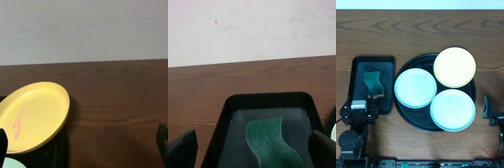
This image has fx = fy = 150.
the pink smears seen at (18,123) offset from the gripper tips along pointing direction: 19.2 centimeters
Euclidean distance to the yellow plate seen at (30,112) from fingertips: 28.1 centimeters
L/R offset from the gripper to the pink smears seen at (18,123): 13.1 centimeters to the left
